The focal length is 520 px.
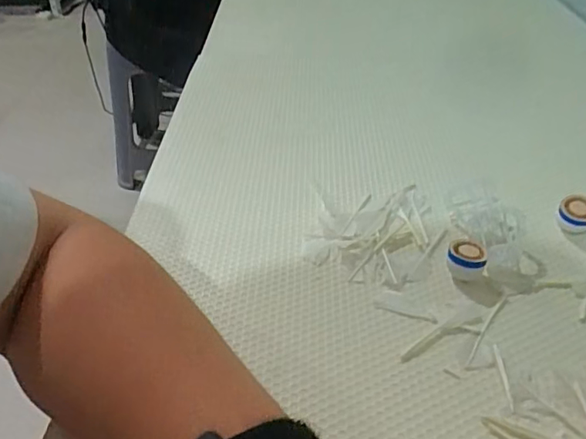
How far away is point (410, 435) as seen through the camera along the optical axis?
0.942 feet

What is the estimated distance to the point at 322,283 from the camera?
37.7cm

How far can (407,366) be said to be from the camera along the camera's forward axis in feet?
1.057

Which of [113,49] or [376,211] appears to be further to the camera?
[113,49]

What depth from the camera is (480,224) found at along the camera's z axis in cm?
41.3

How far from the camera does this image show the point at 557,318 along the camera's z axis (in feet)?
1.147

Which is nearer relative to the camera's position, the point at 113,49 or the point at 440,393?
the point at 440,393

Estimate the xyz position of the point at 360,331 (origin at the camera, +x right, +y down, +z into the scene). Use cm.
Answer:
(4.4, 7.3, 34.2)

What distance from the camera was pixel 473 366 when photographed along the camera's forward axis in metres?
0.321

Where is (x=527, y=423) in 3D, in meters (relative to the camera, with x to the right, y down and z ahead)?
(0.130, 0.113, 0.292)

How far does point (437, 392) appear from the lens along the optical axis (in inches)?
12.13

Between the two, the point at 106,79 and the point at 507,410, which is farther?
the point at 106,79

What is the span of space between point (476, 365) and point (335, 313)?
94mm

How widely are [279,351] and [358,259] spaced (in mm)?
98

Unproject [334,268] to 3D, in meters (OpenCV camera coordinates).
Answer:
(0.031, 0.036, 0.388)

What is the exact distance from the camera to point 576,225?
40.7cm

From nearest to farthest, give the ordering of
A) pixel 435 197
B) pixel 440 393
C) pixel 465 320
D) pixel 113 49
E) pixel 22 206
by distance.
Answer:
pixel 22 206, pixel 440 393, pixel 465 320, pixel 435 197, pixel 113 49

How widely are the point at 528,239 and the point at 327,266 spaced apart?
158 mm

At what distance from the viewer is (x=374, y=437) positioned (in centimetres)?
28.6

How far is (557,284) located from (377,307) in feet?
0.434

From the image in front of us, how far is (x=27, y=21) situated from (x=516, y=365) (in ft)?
8.275

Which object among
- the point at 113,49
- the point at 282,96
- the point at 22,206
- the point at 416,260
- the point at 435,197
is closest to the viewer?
the point at 22,206

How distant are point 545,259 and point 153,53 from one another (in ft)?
3.673
